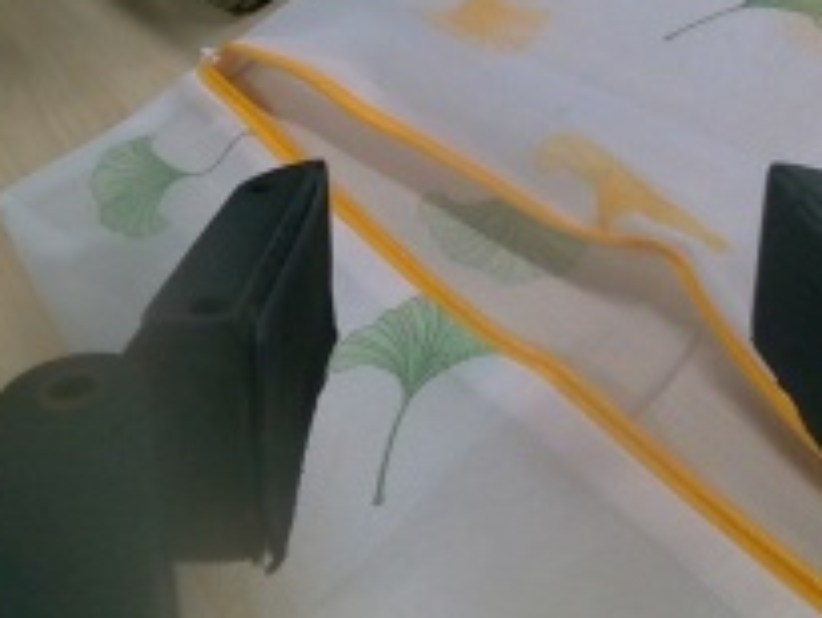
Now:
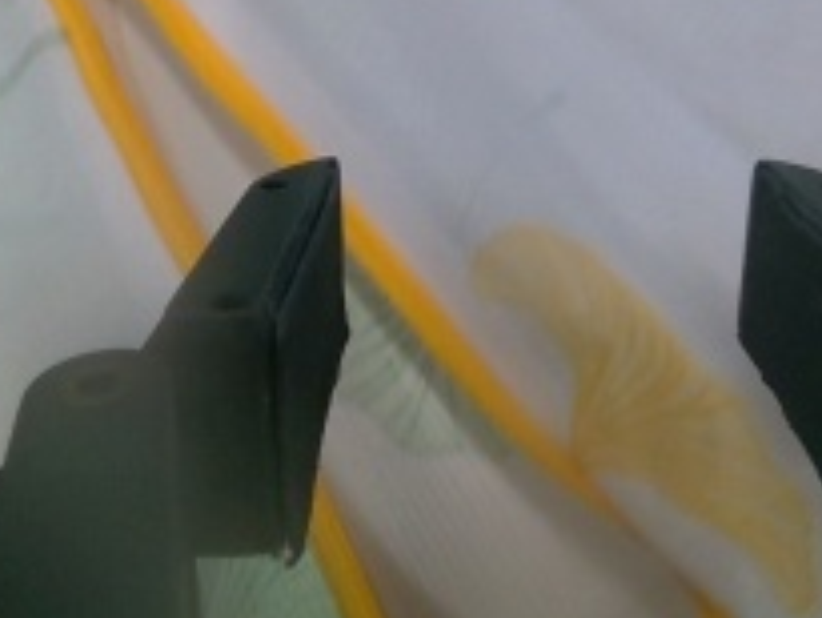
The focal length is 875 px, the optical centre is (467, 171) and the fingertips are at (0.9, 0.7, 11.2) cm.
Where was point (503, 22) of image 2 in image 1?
[528, 84]
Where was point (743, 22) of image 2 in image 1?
[661, 60]
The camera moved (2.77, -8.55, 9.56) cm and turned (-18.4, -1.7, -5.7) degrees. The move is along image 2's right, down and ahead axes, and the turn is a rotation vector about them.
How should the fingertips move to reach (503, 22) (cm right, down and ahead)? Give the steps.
Same point in image 1: (528, 84)
Lens distortion: small
With the camera's turn undone = (528, 84) rotated by (18.4, 1.7, 5.7) degrees = (585, -211)
Shift in y = -211 - 22 = -233 px
Pixels from centre = -211 - 171 = -382 px
Depth = (focal length * move down - pixels from centre * move ahead) / shift = (875 * (-8.55) - (-382) * 9.56) / (-233) = (-7481.25 - (-3651.92)) / (-233) = -3829.33 / (-233) = 16.4 cm
Right of the camera = (x - centre x) * depth / focal length = (503 - 467) * 16.4 / 875 = 0.7 cm
Down from the camera = (y - centre y) * depth / focal length = (22 - 171) * 16.4 / 875 = -2.8 cm
From the fingertips = (right, down, depth) - fingertips = (0.7, -2.8, 16.4) - (0.9, 0.7, 11.2) = (-0.2, -3.5, 5.2) cm
Would closing now pinch that exact spot? no
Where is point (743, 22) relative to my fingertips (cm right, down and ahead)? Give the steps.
Same point in image 1: (661, 60)
Lens distortion: small
With the camera's turn undone = (661, 60) rotated by (18.4, 1.7, 5.7) degrees = (735, -226)
Shift in y = -226 - 22 = -248 px
Pixels from centre = -226 - 171 = -397 px
Depth = (focal length * move down - pixels from centre * move ahead) / shift = (875 * (-8.55) - (-397) * 9.56) / (-248) = (-7481.25 - (-3795.32)) / (-248) = -3685.93 / (-248) = 14.9 cm
Right of the camera = (x - centre x) * depth / focal length = (743 - 467) * 14.9 / 875 = 4.7 cm
Down from the camera = (y - centre y) * depth / focal length = (22 - 171) * 14.9 / 875 = -2.5 cm
From the fingertips = (right, down, depth) - fingertips = (4.7, -2.5, 14.9) - (0.9, 0.7, 11.2) = (3.8, -3.2, 3.7) cm
Would closing now pinch that exact spot? no
